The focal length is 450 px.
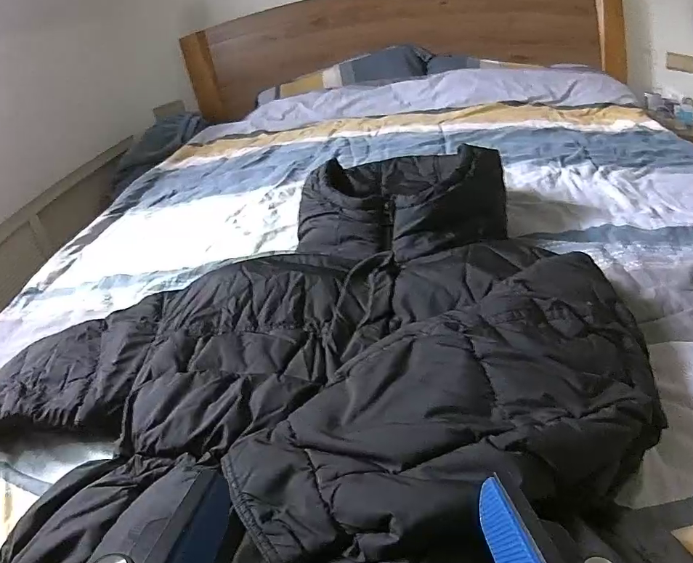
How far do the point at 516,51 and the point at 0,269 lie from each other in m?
2.15

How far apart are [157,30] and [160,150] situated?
65.7 cm

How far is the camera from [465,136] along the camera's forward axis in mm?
1103

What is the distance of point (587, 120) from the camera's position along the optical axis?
1.14 metres

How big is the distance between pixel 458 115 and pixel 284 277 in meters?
1.03

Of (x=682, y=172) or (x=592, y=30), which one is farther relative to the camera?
(x=592, y=30)

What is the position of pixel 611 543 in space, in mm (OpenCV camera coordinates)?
(163, 151, 202)

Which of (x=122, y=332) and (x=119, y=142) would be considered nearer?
(x=122, y=332)

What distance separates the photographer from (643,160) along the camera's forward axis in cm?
85.1

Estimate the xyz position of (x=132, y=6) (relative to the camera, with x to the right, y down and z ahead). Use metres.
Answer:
(-1.004, -1.376, 1.680)

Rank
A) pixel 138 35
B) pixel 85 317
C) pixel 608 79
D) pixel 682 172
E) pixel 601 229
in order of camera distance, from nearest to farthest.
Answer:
1. pixel 601 229
2. pixel 85 317
3. pixel 682 172
4. pixel 608 79
5. pixel 138 35

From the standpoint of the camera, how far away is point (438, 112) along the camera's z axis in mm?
1375

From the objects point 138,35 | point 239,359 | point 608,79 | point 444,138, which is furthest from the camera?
point 138,35

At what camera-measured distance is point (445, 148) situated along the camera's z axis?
102.5 cm

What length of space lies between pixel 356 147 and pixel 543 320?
877 mm

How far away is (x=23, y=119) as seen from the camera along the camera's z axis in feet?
4.48

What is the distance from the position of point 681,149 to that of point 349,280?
1.00 metres

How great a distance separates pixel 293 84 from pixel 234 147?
0.49 meters

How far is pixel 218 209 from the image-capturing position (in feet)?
3.08

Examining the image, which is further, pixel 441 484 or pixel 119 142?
pixel 119 142

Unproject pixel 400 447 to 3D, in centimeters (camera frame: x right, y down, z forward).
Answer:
(3.3, 9.9, 25.5)

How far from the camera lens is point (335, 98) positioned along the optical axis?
1544 millimetres

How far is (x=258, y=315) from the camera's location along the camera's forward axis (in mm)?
498
